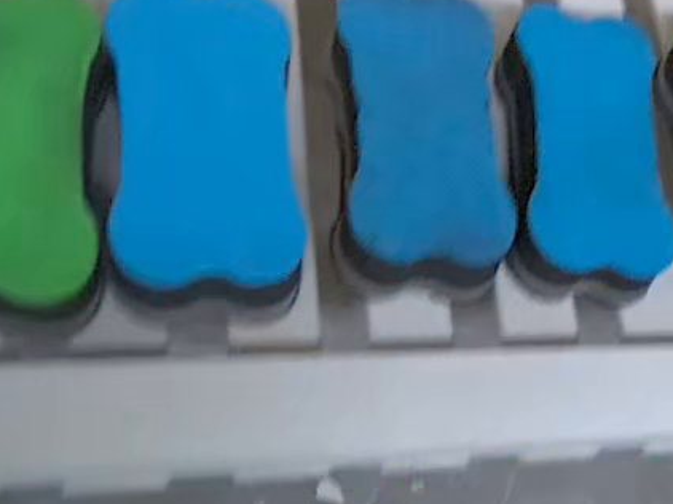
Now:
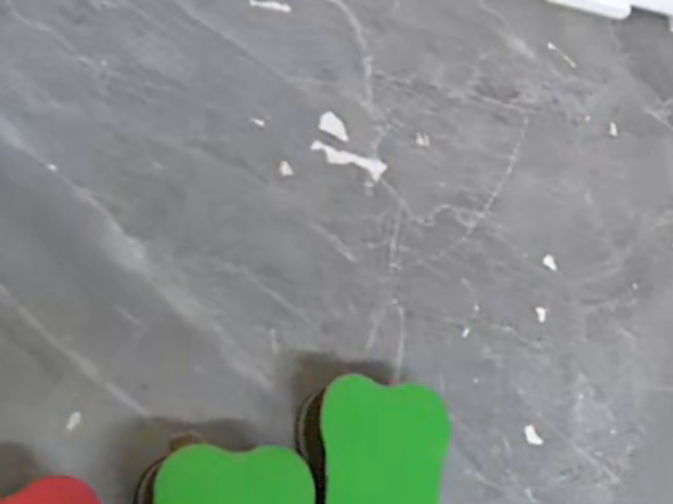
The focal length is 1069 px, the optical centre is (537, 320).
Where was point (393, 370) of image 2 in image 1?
out of view
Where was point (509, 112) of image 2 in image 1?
hidden
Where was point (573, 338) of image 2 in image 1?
out of view
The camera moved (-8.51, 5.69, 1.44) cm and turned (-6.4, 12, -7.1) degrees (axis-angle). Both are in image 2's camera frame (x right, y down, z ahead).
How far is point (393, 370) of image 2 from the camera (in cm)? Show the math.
Same point in image 1: out of view, so can't triangulate
Depth by eye ≈ 31.5 cm
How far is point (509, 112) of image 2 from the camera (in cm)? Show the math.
Same point in image 1: hidden, so can't triangulate
Depth by eye ≈ 36.3 cm
